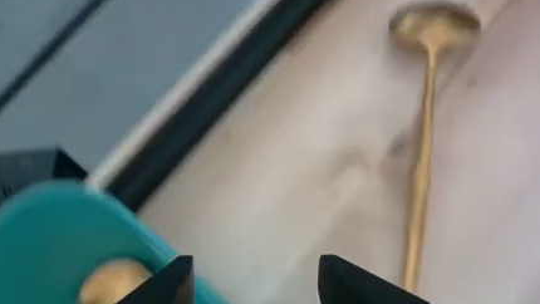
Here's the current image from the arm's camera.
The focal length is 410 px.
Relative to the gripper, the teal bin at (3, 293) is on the left.
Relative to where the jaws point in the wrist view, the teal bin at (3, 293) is 1.9 inches down.
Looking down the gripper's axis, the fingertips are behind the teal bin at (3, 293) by 2.7 inches.
